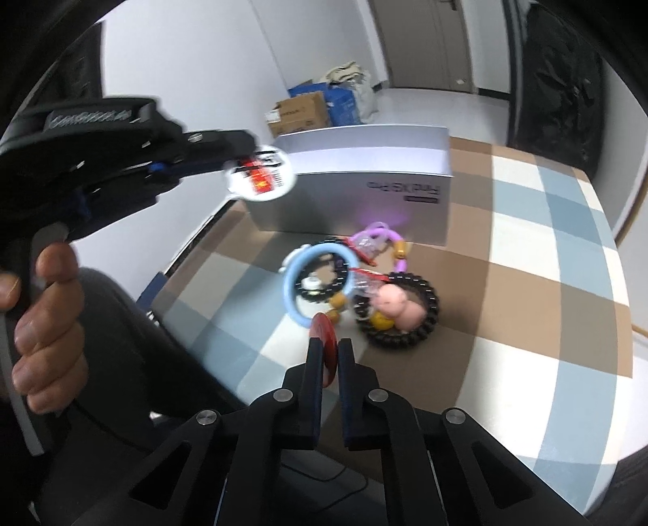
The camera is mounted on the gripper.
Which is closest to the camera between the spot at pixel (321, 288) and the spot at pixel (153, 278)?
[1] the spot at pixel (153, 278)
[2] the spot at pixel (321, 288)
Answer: 2
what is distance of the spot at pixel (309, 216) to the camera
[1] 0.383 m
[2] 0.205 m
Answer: 2
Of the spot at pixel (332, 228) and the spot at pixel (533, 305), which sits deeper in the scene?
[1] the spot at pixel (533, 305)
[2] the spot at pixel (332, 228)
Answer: 2
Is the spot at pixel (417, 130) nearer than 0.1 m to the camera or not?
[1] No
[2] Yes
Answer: 1
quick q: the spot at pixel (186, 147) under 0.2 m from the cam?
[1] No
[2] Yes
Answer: 2
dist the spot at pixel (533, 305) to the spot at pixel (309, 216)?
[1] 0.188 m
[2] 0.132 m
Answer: 1
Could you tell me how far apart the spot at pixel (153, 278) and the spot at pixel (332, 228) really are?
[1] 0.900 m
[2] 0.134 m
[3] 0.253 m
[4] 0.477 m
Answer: 1
